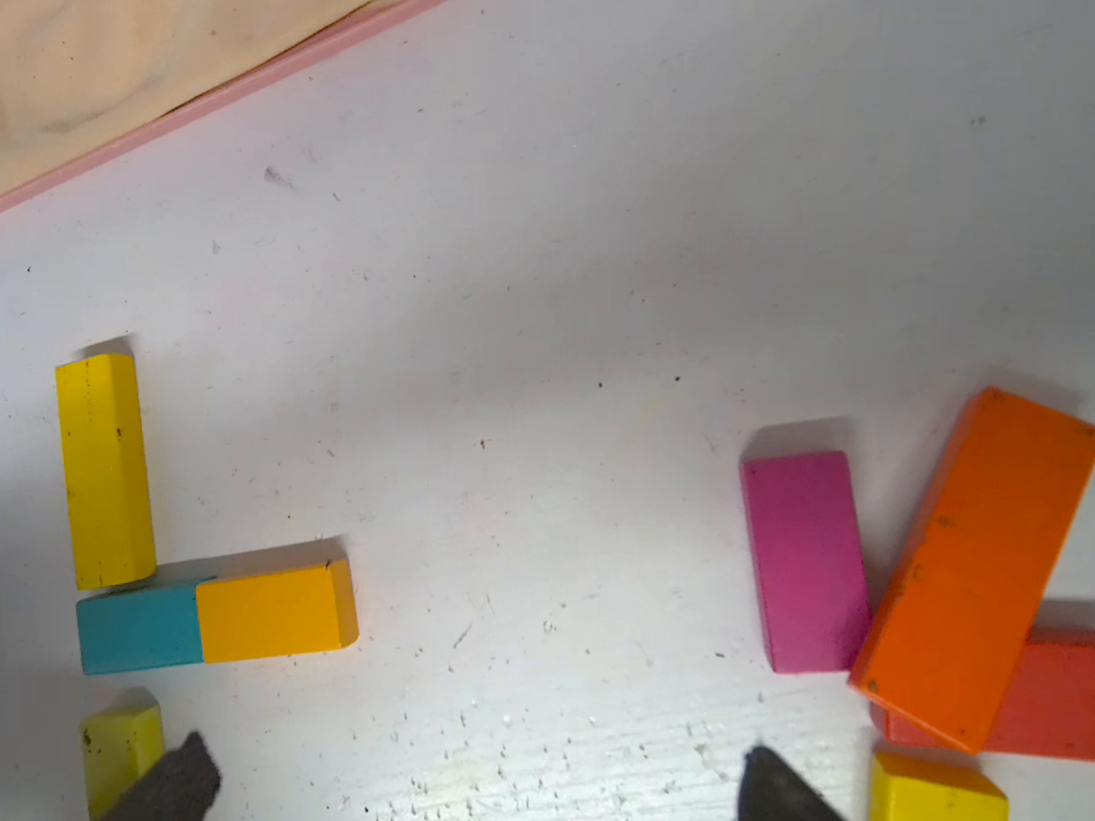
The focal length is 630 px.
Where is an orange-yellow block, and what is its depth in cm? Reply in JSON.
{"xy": [284, 612], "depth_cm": 23.5}
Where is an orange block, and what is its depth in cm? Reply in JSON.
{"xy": [975, 570], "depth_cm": 16.9}
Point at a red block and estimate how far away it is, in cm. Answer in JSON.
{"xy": [1069, 715], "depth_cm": 16.8}
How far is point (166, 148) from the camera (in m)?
0.28
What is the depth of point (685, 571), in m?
0.21
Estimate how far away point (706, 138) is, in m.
0.21
